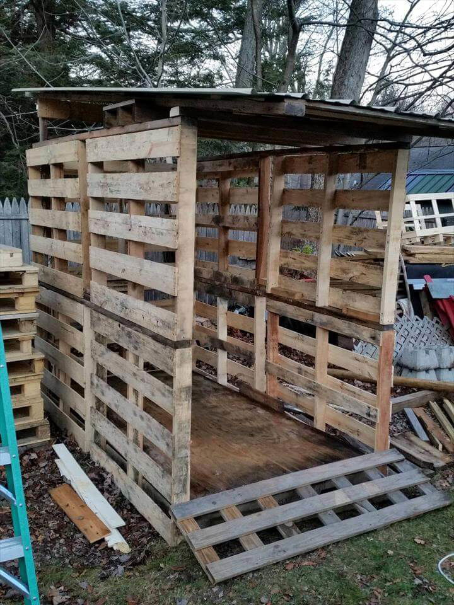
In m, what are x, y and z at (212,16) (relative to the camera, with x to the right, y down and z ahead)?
(-0.33, -6.71, 12.33)

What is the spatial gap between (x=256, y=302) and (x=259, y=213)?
0.98m

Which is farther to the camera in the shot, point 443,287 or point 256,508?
point 443,287

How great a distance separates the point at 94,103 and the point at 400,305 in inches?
252

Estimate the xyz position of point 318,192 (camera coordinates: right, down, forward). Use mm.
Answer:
(855, -1025, 4906)

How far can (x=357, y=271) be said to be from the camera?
4.70 metres

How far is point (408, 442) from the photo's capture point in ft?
17.5

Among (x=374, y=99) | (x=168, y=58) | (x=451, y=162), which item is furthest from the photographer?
(x=451, y=162)

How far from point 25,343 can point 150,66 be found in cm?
864

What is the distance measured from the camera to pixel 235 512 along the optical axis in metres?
3.78

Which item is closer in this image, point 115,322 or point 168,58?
point 115,322

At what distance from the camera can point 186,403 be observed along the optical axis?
3.65 meters

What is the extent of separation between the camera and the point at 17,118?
491 inches

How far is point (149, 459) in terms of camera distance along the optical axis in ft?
13.4

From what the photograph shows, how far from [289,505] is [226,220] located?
3.46 m

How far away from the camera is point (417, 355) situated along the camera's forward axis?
7.08m

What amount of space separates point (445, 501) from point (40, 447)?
381 centimetres

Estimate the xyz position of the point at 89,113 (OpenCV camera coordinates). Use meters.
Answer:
(-1.50, -2.07, 5.77)

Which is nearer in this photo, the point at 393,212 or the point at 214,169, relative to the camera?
the point at 393,212

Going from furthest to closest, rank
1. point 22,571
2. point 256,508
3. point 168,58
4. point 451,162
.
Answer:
point 451,162 > point 168,58 > point 256,508 > point 22,571

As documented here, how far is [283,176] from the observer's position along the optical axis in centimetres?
541

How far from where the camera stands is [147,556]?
376 cm

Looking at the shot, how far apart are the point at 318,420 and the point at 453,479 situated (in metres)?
1.32
